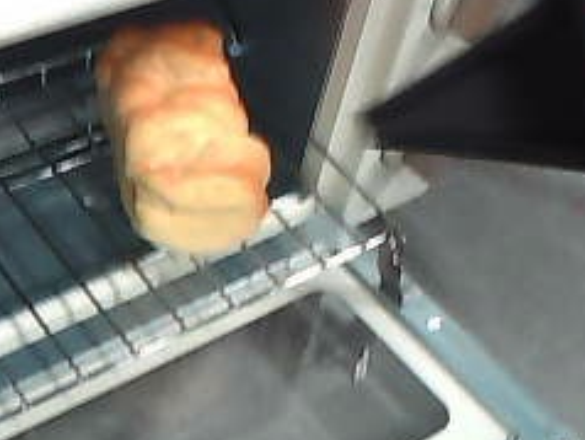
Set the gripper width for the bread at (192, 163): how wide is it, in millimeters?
51mm
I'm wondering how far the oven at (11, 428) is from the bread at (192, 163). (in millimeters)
124mm
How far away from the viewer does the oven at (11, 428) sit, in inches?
17.1in
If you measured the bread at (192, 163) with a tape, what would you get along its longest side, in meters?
0.093m
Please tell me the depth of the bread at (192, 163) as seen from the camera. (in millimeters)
417mm
